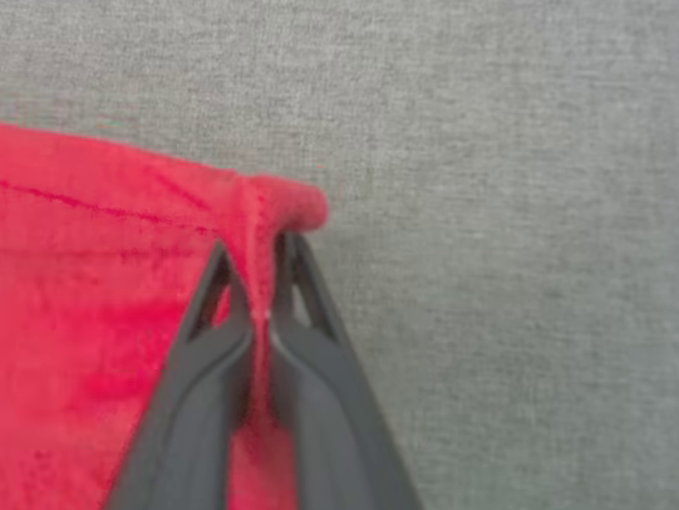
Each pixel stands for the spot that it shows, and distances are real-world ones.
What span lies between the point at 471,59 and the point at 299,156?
5.2 cm

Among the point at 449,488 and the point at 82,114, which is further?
the point at 82,114

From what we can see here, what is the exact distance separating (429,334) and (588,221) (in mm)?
46

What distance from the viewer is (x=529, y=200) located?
15.6 centimetres

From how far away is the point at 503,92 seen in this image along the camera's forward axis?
0.162 m

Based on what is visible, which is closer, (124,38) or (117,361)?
(117,361)

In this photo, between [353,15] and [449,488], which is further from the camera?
[353,15]

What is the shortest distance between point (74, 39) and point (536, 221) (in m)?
0.140

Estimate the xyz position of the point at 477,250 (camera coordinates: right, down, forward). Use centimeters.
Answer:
(3.3, -0.2, 15.4)

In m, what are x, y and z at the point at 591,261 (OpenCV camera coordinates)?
(0.058, 0.001, 0.153)

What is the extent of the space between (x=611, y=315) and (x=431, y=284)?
0.133 feet

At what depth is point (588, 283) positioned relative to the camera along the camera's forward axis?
15.2 centimetres

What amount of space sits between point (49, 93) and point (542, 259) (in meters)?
0.142

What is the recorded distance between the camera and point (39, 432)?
0.148 m

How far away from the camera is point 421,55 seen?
0.166m

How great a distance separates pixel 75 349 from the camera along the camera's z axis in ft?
0.492

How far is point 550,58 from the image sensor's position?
164 millimetres

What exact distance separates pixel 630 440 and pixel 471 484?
3.6cm

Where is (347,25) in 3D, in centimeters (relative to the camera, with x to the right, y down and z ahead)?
(0.2, -6.4, 16.9)

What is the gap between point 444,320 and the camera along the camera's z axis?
151mm

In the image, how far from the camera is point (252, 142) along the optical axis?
0.162 metres
